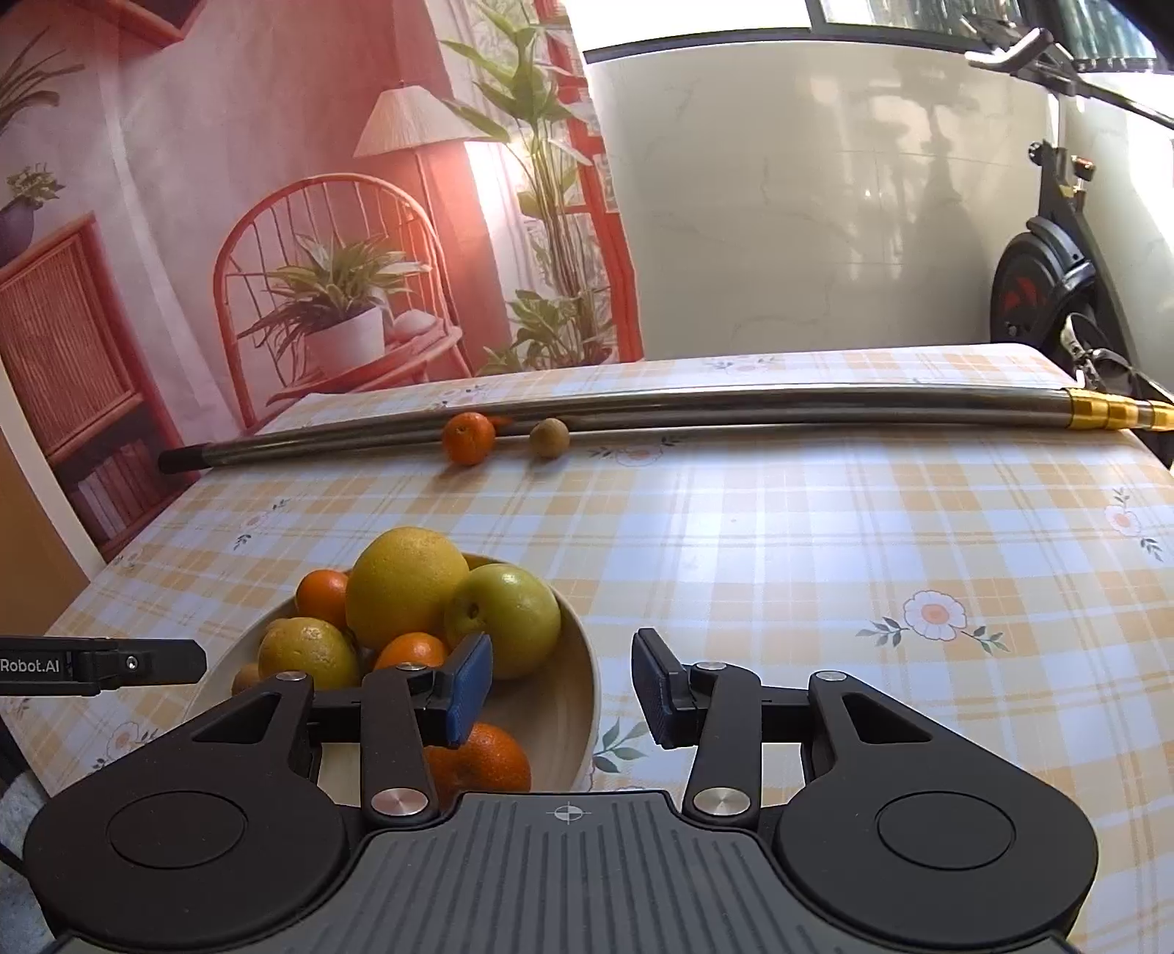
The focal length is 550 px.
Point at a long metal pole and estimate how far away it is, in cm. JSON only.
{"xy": [734, 404], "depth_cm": 35.1}
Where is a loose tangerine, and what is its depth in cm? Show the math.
Location: (468, 439)
Edge pixels: (468, 412), (468, 466)
Size in pixels = 466 - 412 = 54 px
Real size ≈ 3.9 cm
Distance = focal length * real size / size in pixels = 550 * 3.9 / 54 = 39.7 cm
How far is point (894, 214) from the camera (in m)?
1.038
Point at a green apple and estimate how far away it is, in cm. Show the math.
Location: (507, 617)
Edge pixels: (457, 584), (550, 653)
Size in pixels = sqrt((550 - 457)^2 + (653 - 584)^2) = 116 px
Real size ≈ 4.6 cm
Distance = focal length * real size / size in pixels = 550 * 4.6 / 116 = 21.8 cm
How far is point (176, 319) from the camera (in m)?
0.610
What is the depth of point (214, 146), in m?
0.546
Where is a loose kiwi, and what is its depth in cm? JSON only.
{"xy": [549, 436], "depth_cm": 37.3}
